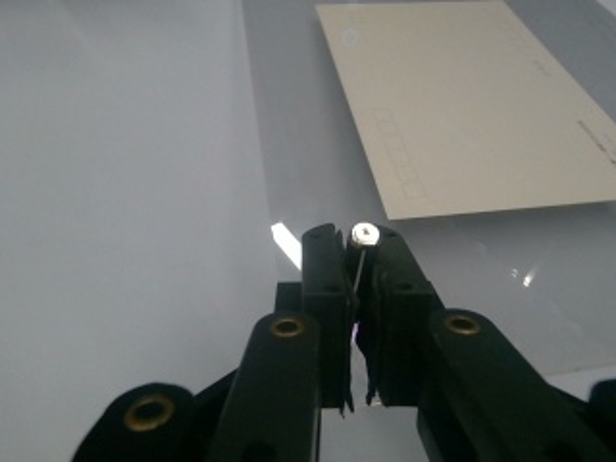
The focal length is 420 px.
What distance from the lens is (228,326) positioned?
161 mm

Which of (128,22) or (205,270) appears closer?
(205,270)

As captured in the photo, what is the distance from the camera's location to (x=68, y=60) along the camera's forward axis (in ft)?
0.789

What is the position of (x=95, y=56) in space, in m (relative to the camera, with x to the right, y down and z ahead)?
(-0.124, -0.102, 0.243)

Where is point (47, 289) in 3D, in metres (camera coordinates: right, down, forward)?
(-0.103, 0.023, 0.165)

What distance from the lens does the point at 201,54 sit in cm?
24.9

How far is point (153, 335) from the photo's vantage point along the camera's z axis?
0.157 metres

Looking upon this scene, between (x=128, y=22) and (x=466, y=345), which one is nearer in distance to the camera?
(x=466, y=345)

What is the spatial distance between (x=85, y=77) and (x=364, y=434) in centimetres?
23.0

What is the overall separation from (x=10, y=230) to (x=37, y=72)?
0.353 ft

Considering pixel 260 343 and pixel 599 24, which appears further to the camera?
pixel 599 24

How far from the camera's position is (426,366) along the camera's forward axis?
0.237 ft

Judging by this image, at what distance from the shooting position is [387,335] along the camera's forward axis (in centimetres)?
7.7

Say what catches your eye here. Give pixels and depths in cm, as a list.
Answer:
- small silver peg (366, 233): 9.5 cm

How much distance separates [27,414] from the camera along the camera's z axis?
141 mm

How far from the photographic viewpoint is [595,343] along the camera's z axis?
16.6cm

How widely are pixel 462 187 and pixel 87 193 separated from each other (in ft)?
0.560

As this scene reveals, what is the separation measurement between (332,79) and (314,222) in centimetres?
10.1
